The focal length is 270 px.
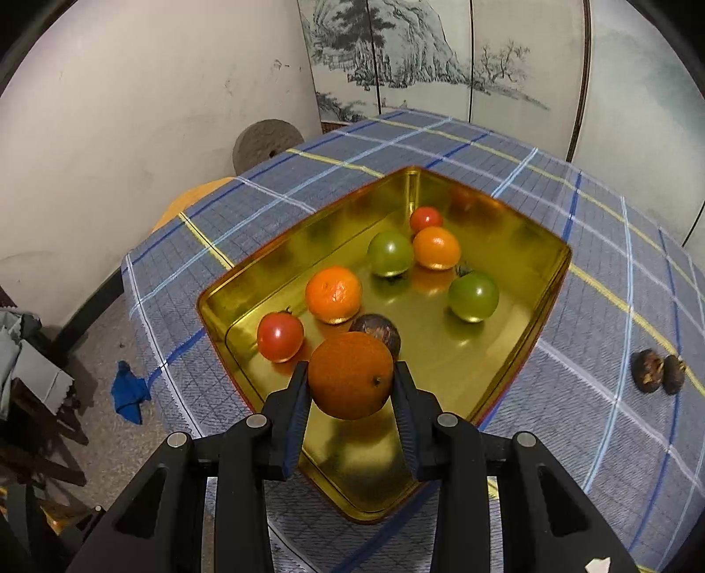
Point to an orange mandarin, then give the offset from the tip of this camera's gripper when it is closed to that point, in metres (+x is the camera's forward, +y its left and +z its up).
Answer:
(350, 375), offset (-0.024, 0.001, 0.006)

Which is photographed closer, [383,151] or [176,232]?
[176,232]

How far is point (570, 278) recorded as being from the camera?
203 mm

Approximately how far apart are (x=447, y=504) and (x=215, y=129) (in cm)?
168.1

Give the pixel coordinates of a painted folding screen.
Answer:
[441,57]

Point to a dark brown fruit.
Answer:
(377, 331)

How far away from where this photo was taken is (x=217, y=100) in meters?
1.052

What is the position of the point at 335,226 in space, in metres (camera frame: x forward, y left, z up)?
(0.228, 0.013, 0.063)

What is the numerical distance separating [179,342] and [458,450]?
23.3 cm

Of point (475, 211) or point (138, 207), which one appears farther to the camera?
point (138, 207)

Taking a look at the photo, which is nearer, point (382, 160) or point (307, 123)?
point (382, 160)

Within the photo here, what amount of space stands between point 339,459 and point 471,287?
0.140 m

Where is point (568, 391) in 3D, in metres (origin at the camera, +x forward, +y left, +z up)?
(0.144, -0.160, -0.067)

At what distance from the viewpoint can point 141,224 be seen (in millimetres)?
1143

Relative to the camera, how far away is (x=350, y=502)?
0.414 ft

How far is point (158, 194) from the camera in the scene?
112.9 centimetres

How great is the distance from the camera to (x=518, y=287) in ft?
0.665

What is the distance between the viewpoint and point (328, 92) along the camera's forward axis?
50.75 inches

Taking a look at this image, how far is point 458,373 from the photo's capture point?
16.9cm

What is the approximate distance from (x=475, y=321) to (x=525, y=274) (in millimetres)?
85
